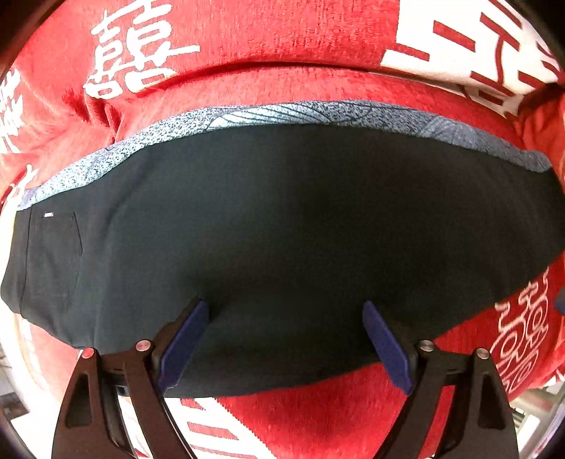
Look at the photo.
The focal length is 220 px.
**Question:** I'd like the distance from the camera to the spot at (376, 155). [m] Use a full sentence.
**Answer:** The z-distance from the camera to the spot at (376, 155) is 0.114 meters.

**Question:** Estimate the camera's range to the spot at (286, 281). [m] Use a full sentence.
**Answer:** The spot at (286, 281) appears at a camera distance of 0.106 meters.

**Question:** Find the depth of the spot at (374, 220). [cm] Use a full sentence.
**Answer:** Seen from the camera, the spot at (374, 220) lies at a depth of 10.8 centimeters.

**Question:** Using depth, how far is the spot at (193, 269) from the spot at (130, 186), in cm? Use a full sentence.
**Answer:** The Euclidean distance from the spot at (193, 269) to the spot at (130, 186) measures 8.6 centimeters.

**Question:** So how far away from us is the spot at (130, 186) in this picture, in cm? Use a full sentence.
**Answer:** The range from the camera to the spot at (130, 186) is 13.1 centimeters.

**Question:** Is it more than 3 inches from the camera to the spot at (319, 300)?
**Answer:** yes

